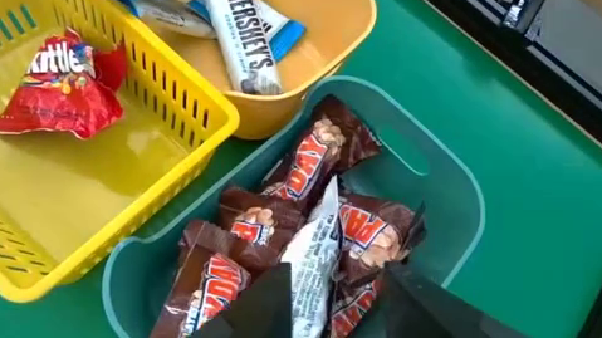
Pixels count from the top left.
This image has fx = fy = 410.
**Would pulling the yellow bin near 34,197 to the right bring it closer to the centre of the photo?**
yes

**If I pad the canvas so the yellow bin near 34,197 ends up centred, which side needs the extra padding, right or left?**
left

**If a curtain were drawn across the photo starting from the left edge, would the red candy pack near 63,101 be hidden before the centre is?**
yes

**If you counted objects on each side of the photo's vertical midline, which side's count, left or right, would leave out the red candy pack?**
right

